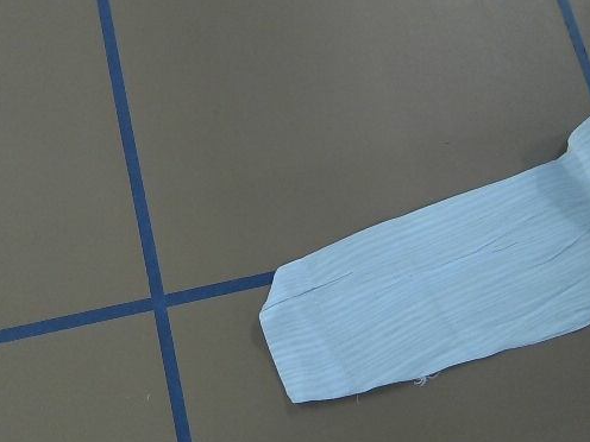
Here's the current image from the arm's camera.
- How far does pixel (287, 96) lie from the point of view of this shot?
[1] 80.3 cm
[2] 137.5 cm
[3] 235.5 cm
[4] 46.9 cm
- 4
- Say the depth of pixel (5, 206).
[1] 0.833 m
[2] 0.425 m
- 2
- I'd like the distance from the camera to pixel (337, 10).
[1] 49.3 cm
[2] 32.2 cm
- 1
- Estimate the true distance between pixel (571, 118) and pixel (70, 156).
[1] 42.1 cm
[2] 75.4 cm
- 1
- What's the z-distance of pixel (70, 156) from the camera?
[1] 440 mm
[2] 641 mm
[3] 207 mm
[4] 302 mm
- 1
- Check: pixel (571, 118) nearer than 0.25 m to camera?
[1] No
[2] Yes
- 1
